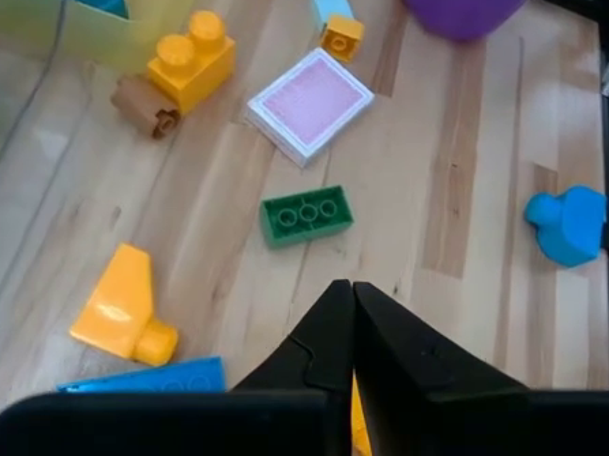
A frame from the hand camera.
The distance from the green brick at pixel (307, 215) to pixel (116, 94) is 165 mm.
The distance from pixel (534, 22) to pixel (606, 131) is 148 mm.
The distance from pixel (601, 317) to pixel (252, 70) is 373 mm.
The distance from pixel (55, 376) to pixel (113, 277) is 72 mm.
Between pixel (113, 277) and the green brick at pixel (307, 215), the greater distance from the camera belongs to the green brick at pixel (307, 215).
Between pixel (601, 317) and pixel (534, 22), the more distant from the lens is pixel (534, 22).
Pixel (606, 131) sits 456 mm from the camera.
